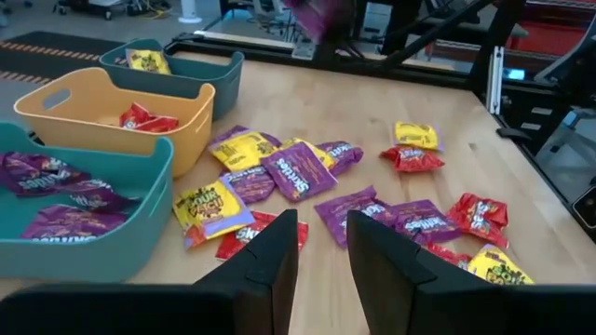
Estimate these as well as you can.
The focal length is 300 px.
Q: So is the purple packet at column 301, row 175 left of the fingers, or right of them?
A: left
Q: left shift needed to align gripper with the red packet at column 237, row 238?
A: yep
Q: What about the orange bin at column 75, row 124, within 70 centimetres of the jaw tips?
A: yep
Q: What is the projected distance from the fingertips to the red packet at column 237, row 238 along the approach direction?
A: roughly 0.176 metres
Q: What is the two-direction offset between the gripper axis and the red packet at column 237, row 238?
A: 0.077 metres to the left; 0.119 metres down
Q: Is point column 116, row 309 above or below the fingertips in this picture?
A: below
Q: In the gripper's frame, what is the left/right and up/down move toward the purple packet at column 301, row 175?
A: 0.010 metres to the left; 0.086 metres down
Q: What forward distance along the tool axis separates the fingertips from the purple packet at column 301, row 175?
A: roughly 0.276 metres
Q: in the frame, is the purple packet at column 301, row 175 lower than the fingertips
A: nope
